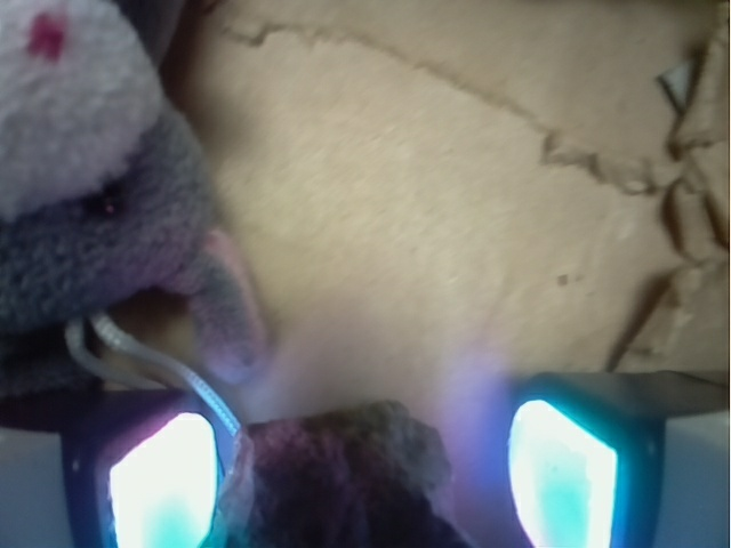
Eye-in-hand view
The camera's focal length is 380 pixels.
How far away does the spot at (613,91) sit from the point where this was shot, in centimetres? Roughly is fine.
About 6 centimetres.
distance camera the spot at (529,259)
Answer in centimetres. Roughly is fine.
About 6 centimetres.
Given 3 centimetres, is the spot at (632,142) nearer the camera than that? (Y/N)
N.
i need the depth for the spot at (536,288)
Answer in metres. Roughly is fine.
About 0.06 metres.
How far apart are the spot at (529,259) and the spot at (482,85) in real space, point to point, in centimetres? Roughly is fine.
About 3 centimetres.
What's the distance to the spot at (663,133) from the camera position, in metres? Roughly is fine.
About 0.06 metres.
